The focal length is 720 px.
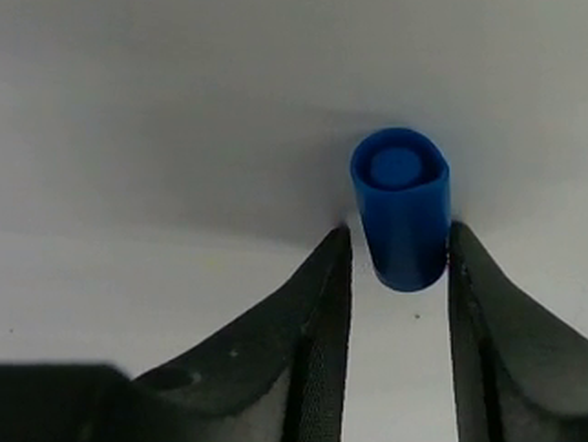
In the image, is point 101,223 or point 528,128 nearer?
point 528,128

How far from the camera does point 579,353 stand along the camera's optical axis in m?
0.081

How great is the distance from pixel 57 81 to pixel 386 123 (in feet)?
0.176

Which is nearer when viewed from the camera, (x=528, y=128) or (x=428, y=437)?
(x=528, y=128)

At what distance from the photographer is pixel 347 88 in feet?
0.376

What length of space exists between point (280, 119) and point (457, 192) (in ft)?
0.122

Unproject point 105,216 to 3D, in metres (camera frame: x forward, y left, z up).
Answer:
(0.148, 0.037, 0.001)

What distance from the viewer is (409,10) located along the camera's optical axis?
0.101 m

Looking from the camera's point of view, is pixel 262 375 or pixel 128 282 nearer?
pixel 262 375

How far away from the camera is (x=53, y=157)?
13.5 cm

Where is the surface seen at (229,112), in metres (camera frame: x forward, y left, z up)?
(0.121, 0.011, 0.018)

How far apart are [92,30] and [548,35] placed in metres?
0.068

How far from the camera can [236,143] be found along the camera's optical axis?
128 mm

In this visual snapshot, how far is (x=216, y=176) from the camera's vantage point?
0.444ft

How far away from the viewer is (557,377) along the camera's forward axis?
0.239 feet

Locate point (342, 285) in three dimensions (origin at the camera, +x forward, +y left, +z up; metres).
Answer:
(0.129, -0.009, -0.011)

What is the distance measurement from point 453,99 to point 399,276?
4.2cm

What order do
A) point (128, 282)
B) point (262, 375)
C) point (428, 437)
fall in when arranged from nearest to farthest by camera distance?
point (262, 375) < point (128, 282) < point (428, 437)

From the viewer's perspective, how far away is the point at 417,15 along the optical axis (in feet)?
0.332

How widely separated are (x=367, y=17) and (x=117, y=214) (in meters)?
0.069

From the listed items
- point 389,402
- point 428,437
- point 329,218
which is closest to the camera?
point 329,218

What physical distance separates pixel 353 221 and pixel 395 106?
0.033 m

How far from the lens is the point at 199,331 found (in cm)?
18.5
